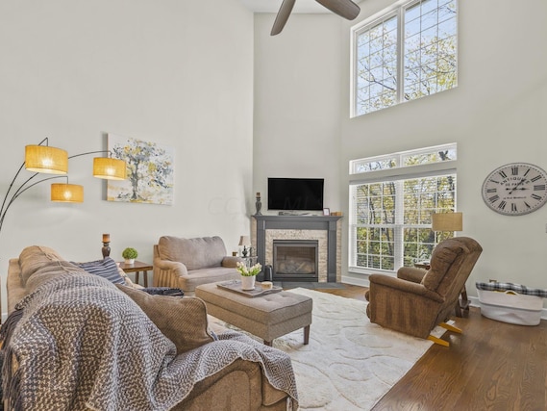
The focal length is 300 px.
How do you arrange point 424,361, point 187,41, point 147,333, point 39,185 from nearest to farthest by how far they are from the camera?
point 147,333 → point 424,361 → point 39,185 → point 187,41

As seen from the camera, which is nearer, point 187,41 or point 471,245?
point 471,245

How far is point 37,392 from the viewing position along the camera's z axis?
0.77 meters

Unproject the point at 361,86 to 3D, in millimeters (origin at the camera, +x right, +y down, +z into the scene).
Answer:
(1724, -2330, 5897)

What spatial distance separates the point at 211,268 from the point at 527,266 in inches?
167

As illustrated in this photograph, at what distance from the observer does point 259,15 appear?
6.18 meters

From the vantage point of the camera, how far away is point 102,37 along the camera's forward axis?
4028 mm

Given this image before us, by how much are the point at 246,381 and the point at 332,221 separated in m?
4.67

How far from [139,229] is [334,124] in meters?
4.07

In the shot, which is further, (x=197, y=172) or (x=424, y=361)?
(x=197, y=172)

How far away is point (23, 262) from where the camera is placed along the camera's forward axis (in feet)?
6.14

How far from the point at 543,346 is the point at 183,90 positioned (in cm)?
556

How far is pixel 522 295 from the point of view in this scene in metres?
3.46

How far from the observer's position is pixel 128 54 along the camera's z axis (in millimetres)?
4275

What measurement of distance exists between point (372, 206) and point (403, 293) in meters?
2.70

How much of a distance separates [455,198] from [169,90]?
4704mm

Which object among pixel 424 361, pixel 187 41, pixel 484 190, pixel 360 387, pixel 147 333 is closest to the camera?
pixel 147 333

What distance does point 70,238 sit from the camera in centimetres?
373

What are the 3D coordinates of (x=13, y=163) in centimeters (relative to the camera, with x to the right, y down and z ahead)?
(-293, -48, 332)

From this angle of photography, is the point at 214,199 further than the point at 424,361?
Yes

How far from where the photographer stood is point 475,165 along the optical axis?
4332 millimetres

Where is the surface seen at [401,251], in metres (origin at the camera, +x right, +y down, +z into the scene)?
(2.19, 0.79, 5.19)

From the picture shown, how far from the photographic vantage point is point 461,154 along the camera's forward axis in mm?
4455
